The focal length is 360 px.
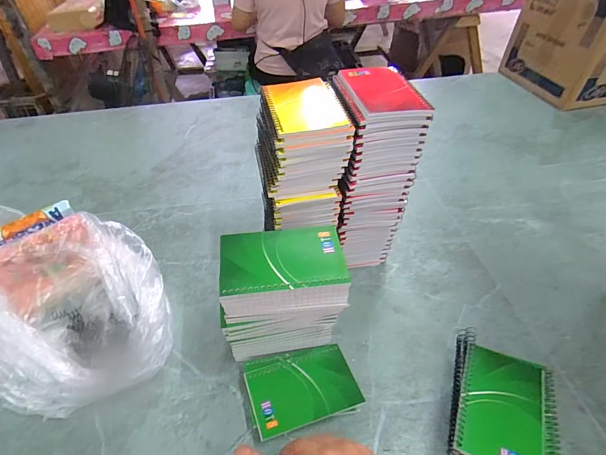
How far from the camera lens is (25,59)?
1.866m

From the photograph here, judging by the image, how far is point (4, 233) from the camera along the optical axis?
0.529 m

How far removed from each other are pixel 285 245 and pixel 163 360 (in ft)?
0.784

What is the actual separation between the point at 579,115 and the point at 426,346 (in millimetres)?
882

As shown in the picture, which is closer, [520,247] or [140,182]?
[520,247]

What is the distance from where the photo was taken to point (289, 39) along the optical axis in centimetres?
157.8

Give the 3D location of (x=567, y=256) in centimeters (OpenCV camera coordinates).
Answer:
(44.6, 4.9, 66.9)

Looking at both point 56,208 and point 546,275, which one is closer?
point 56,208

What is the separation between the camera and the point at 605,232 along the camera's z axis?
70.7 cm

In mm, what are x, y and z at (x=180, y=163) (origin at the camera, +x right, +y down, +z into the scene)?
(-300, -155, 861)

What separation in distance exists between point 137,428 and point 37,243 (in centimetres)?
30.6

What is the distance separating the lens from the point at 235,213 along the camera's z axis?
0.722 metres

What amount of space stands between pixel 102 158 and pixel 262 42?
1.059 meters

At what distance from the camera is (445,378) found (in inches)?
19.63

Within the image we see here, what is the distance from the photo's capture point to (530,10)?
1.120 meters

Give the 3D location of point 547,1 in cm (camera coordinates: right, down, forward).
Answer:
(66.3, -61.9, 107.1)

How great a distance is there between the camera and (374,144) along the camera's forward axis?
0.463 m

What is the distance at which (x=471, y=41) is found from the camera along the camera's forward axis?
2.372m

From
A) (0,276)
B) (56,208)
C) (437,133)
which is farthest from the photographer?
(437,133)

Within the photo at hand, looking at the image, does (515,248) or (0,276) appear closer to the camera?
(0,276)

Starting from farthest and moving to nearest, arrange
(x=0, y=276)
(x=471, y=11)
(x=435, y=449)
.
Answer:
1. (x=471, y=11)
2. (x=0, y=276)
3. (x=435, y=449)

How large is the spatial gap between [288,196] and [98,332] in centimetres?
35.3

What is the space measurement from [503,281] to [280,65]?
1372 millimetres
